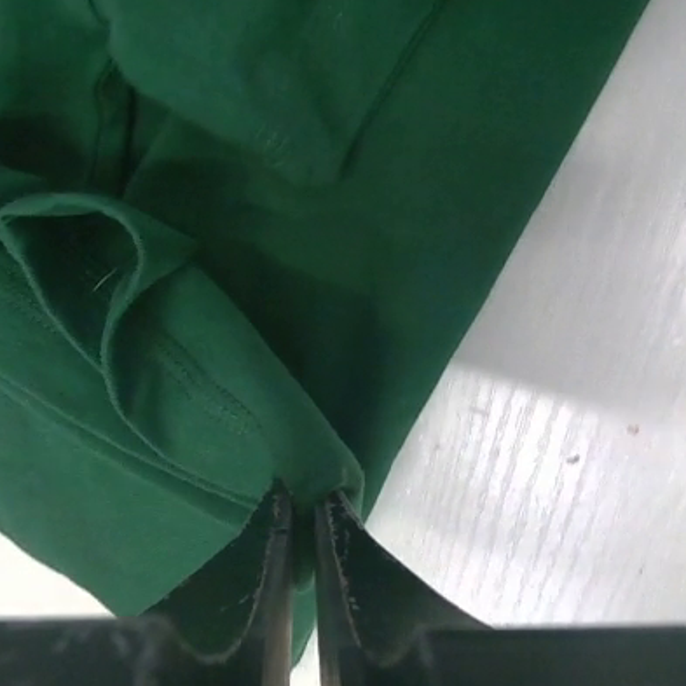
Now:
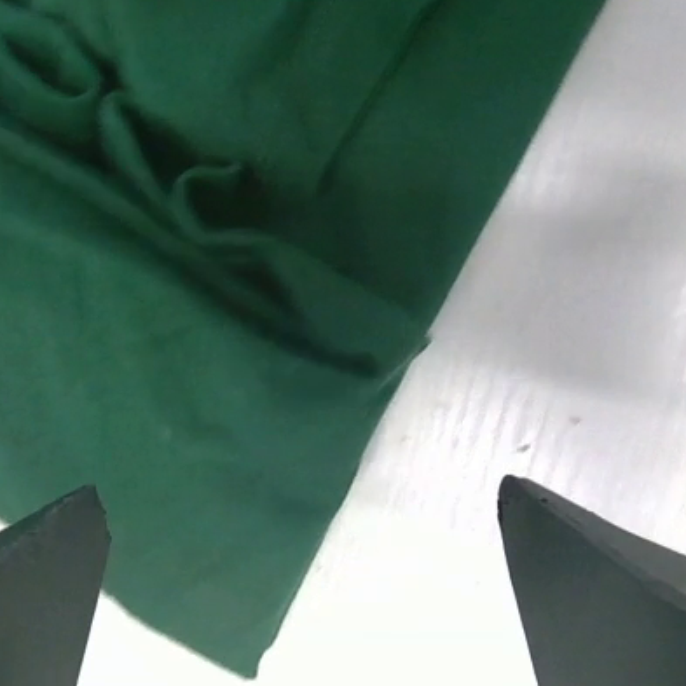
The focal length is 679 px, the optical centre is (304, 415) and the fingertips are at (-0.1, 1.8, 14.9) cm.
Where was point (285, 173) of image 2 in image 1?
[299, 157]
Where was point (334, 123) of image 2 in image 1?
[358, 94]
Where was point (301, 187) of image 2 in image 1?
[318, 170]
